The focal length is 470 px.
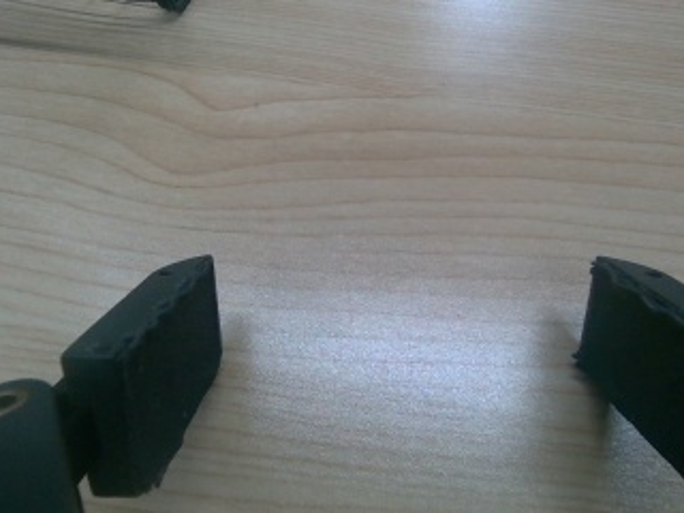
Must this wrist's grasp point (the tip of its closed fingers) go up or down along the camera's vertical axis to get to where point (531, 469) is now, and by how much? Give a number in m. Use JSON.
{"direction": "down", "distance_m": 0.036}

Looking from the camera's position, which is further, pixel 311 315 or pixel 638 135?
pixel 638 135

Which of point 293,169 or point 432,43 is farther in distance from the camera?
point 432,43

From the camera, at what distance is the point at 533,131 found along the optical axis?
133mm

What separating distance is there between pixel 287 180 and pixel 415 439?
73 millimetres

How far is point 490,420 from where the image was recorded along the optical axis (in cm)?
9.6

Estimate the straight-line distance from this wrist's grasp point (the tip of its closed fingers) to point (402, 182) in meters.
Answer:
0.030

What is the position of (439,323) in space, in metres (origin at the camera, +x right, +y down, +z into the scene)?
(0.022, 0.015, 0.106)

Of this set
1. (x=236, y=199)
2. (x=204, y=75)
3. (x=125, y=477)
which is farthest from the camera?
(x=204, y=75)

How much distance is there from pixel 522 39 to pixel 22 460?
0.167m

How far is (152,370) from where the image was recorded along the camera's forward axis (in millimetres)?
67

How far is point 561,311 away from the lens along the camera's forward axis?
0.107 meters

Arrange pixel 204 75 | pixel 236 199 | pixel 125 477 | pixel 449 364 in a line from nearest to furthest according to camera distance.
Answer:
pixel 125 477, pixel 449 364, pixel 236 199, pixel 204 75

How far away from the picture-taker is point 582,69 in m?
0.144

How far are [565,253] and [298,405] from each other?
7.4cm

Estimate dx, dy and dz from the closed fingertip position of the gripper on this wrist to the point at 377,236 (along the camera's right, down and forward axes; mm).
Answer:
(-4, -12, 6)

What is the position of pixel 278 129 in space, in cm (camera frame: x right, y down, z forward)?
(-1.8, -3.7, 13.6)

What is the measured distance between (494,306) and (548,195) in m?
0.037

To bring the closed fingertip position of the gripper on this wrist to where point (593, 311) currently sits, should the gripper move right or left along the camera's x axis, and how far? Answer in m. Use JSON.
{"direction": "right", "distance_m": 0.033}

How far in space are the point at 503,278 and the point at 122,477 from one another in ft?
0.284

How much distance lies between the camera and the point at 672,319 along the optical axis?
0.214 feet

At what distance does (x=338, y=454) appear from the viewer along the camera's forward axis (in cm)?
9.4

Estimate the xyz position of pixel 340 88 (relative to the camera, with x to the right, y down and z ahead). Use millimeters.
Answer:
(0, -52, 143)

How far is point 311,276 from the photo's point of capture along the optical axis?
0.113 m

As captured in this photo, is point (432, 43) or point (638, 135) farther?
point (432, 43)

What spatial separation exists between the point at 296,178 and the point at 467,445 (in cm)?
7.9

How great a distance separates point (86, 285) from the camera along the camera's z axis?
0.114 meters
